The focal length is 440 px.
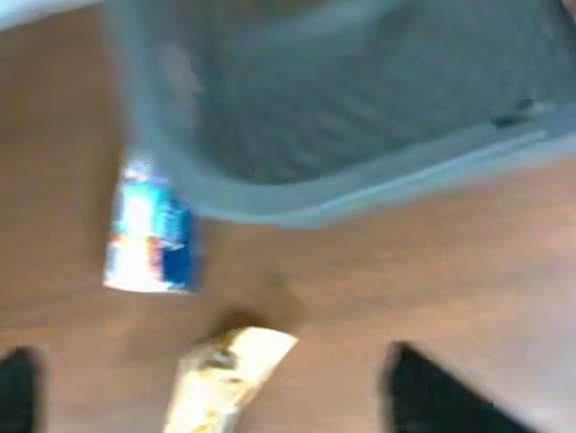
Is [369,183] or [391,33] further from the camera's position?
[391,33]

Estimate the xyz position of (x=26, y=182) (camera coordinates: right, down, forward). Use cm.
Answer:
(-31.5, -4.1, 49.5)

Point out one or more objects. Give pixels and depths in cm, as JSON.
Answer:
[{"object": "beige packet", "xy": [222, 384], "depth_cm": 38.7}, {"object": "blue-and-white packet", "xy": [151, 234], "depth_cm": 41.4}]

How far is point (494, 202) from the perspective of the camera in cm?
47.6

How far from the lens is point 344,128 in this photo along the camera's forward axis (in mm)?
468

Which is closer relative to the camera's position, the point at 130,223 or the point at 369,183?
the point at 369,183

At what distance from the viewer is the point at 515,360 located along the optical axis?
440 mm

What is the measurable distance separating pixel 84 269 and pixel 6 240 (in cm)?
10.8

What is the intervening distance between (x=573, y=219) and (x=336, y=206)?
380 millimetres

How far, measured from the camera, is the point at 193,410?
1.231 ft

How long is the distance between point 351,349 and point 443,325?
92 mm

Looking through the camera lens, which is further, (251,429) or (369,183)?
(251,429)

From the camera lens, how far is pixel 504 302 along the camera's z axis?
45.3cm

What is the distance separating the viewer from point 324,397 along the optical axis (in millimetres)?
435

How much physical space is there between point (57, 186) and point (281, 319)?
0.303 meters

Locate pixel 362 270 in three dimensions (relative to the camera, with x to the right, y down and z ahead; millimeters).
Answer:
(74, 55, 462)

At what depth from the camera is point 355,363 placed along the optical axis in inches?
17.38

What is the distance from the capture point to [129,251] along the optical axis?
1.349 feet
